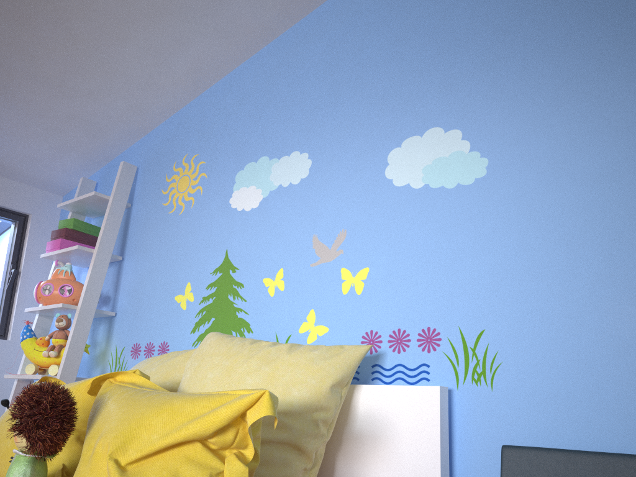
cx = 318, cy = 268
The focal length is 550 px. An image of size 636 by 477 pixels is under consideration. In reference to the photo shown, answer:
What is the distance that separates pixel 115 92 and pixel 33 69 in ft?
1.07

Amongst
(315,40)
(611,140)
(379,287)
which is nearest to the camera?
(611,140)

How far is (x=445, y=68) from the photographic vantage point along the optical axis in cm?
174

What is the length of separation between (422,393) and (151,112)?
1897 millimetres

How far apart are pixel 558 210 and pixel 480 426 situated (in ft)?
1.96

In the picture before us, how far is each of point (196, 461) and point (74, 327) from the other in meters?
1.47

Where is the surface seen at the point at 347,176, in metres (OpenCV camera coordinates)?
(0.10, -0.32, 1.89)

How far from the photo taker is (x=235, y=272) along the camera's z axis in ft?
7.01

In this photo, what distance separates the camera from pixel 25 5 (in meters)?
1.98

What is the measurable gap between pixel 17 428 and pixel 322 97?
1.47 m

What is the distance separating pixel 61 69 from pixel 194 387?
5.06ft

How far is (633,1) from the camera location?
1430 millimetres

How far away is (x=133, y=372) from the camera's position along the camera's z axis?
156 centimetres

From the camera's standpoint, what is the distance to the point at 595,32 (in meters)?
1.47

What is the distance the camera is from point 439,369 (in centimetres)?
154

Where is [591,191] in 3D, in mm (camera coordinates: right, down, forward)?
(693, -195, 1392)

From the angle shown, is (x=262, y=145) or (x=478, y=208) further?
(x=262, y=145)

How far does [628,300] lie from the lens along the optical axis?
1289 mm

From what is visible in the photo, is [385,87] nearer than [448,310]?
No

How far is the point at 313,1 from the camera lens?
215cm

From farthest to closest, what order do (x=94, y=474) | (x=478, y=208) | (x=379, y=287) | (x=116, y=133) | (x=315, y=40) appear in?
1. (x=116, y=133)
2. (x=315, y=40)
3. (x=379, y=287)
4. (x=478, y=208)
5. (x=94, y=474)

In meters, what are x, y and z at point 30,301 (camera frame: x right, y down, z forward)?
(-1.54, 0.18, 2.95)

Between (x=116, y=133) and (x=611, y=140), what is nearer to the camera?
(x=611, y=140)
